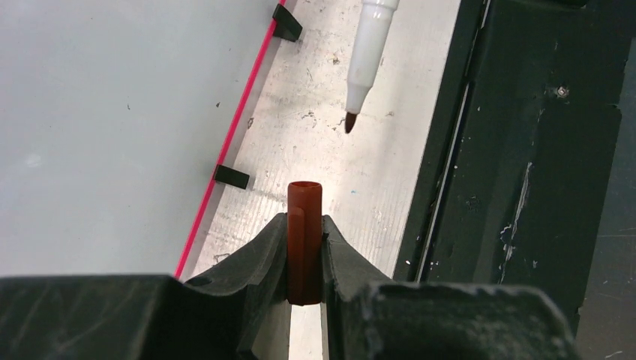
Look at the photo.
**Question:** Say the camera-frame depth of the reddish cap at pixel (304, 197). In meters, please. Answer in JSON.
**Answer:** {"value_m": 0.096}

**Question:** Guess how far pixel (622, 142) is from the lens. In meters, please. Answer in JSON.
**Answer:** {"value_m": 0.285}

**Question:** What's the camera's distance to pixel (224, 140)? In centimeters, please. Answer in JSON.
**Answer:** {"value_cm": 26.5}

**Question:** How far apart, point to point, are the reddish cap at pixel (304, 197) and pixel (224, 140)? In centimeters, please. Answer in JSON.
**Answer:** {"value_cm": 18.7}

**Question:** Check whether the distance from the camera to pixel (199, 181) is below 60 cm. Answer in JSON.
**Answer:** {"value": true}

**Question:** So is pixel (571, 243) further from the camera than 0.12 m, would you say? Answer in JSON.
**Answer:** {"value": true}

